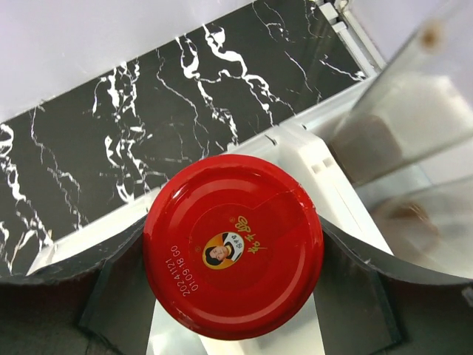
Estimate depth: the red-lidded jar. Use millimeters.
approx. 107 millimeters
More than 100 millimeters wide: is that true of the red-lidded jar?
no
